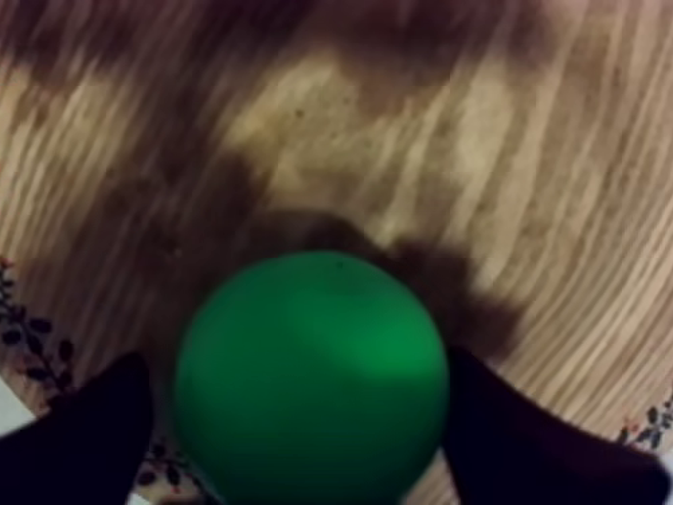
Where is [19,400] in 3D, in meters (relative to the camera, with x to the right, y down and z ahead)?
(-0.107, 0.050, 0.148)

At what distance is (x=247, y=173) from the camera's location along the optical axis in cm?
12.9

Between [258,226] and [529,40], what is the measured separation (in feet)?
0.285

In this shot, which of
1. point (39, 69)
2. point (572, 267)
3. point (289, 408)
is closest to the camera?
point (289, 408)

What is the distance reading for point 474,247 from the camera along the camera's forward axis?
0.138m

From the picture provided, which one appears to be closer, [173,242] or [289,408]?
[289,408]

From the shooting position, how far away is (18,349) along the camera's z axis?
0.439ft

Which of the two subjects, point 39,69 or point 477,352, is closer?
point 39,69

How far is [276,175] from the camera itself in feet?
0.426

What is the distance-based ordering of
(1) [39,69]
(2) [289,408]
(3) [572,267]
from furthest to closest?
(3) [572,267] → (1) [39,69] → (2) [289,408]

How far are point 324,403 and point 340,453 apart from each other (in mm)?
11

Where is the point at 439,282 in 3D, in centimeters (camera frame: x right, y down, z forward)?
(2.8, 0.8, 14.1)

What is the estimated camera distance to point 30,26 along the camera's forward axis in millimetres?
110

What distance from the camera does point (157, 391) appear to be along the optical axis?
0.143m

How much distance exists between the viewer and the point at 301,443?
0.303ft

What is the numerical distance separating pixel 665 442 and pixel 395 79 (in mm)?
159

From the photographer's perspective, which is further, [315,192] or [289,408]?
[315,192]

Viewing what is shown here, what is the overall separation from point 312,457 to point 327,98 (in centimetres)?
8.3

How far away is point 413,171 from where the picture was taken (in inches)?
5.18

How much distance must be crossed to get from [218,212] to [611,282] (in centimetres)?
11.6

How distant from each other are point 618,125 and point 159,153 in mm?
125

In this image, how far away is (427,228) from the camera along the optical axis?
13.6 centimetres

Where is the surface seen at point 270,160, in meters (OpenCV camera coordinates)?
(-0.016, -0.023, 0.129)
